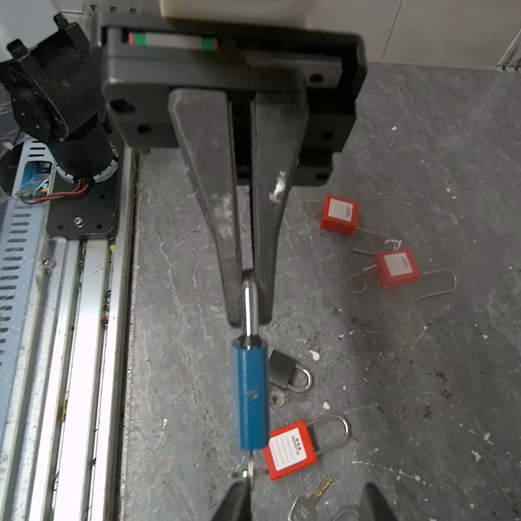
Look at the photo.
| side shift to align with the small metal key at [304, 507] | Right 0.2 cm. |
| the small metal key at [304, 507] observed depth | 32.6 cm. |
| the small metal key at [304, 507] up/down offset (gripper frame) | Down 22.2 cm. |
